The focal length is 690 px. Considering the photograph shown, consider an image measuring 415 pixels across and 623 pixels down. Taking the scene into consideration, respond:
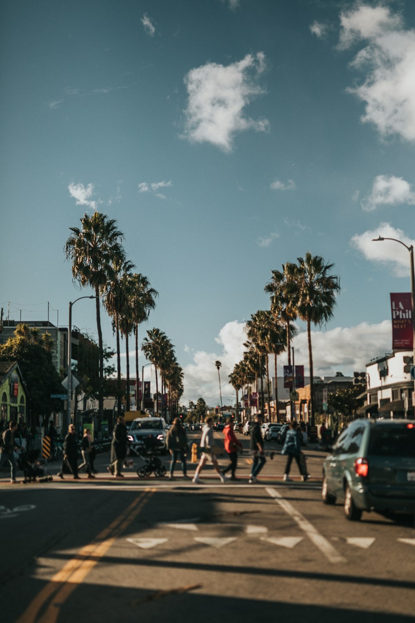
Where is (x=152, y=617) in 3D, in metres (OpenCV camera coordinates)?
(-0.48, 2.64, 5.93)

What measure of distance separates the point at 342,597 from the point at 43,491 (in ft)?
40.3

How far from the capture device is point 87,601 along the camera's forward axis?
21.2 feet

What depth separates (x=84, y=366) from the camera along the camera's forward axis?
7094cm

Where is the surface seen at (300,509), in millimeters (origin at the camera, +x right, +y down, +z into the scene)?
(1763, 3767, 13047)

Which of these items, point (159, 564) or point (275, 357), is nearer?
point (159, 564)

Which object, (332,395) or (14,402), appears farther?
(332,395)

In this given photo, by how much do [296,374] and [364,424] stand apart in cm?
5215

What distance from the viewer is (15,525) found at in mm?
11656

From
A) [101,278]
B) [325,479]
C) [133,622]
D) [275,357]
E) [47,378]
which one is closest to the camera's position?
[133,622]

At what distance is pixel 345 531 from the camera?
412 inches

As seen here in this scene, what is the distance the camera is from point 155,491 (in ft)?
54.7

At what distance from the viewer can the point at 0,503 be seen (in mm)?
15094

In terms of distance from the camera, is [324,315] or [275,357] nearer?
[324,315]

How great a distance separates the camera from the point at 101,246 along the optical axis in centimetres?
4609

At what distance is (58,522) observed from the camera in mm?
11758

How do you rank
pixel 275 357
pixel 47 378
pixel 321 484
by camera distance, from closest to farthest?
pixel 321 484, pixel 47 378, pixel 275 357

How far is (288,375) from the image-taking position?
6456cm

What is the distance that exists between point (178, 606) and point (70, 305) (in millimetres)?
35740

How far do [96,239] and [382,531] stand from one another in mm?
37689

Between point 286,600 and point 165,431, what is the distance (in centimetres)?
2796

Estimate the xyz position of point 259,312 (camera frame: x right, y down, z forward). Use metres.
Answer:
(5.95, 0.17, 79.00)

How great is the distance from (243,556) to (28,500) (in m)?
8.40
